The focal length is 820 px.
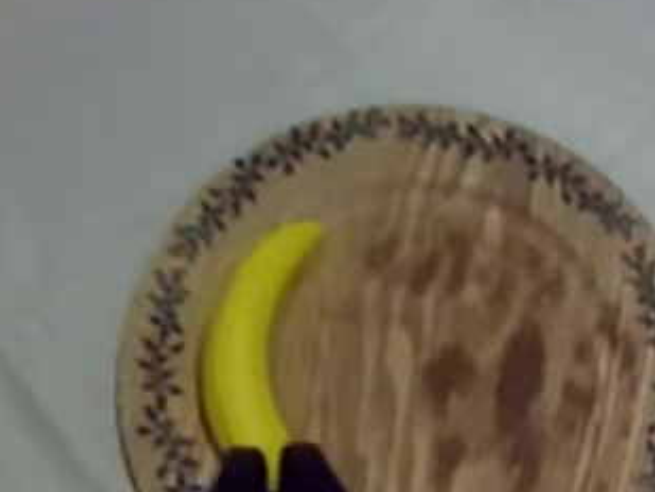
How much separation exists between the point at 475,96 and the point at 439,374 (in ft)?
0.621

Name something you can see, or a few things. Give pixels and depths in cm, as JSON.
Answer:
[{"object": "board", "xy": [497, 365], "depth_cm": 44.4}, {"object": "banana", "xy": [251, 344], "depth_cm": 43.9}]

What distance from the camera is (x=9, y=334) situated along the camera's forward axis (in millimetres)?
467

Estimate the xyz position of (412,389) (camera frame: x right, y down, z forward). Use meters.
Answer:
(0.047, 0.077, 0.441)

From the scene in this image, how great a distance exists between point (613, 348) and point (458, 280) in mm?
98

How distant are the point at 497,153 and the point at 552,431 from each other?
17.1 centimetres

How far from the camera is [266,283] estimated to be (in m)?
0.458

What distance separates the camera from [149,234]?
492 mm

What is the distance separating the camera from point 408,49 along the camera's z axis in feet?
1.789

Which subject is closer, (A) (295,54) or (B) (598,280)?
(B) (598,280)

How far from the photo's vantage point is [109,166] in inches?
20.28

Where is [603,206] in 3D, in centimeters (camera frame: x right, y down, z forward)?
(16.6, -2.4, 47.5)

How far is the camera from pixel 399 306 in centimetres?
46.2

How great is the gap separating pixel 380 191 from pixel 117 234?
16.2cm

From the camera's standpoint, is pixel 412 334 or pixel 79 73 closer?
pixel 412 334

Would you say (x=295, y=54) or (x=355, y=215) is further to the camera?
(x=295, y=54)

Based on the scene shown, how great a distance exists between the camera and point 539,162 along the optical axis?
0.490 meters

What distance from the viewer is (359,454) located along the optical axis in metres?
0.427
